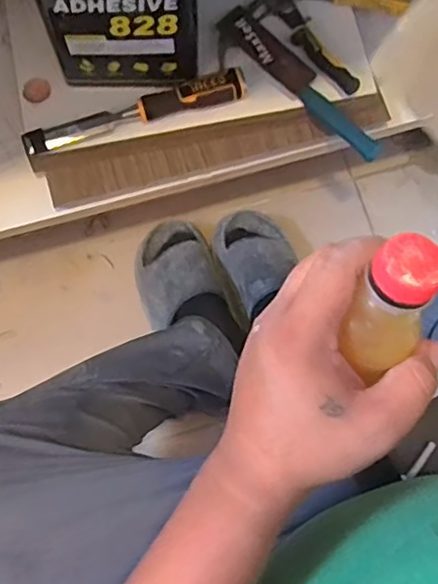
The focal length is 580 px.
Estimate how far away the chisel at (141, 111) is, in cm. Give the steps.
Endpoints: (23, 142), (244, 81)
Real size ≈ 27.6 cm
Apparent size = √((244 − 23)² + (142 − 81)²) = 229 px
Distance from the camera = focal length × real size ÷ apparent size = 580 × 27.6 ÷ 229 = 69.9 cm
